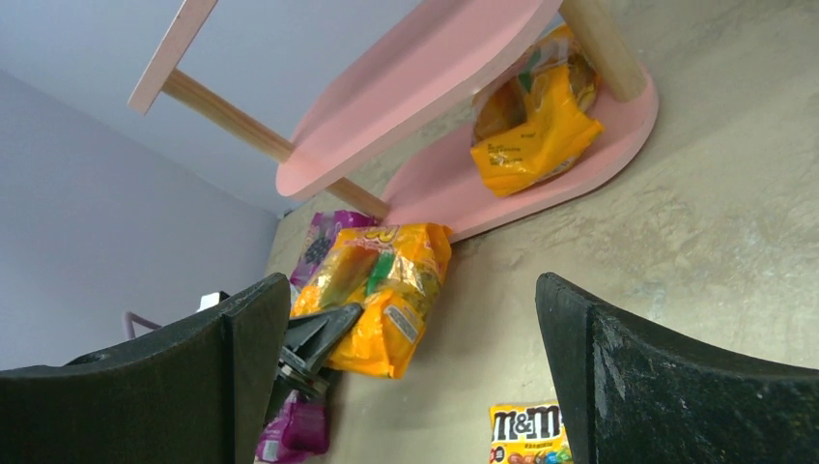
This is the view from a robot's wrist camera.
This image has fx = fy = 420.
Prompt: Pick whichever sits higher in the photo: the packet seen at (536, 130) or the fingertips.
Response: the packet seen at (536, 130)

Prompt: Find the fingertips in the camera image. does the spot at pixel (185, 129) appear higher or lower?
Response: higher

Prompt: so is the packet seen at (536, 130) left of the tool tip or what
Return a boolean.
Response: false

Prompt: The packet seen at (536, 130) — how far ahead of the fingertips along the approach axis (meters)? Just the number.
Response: 0.234

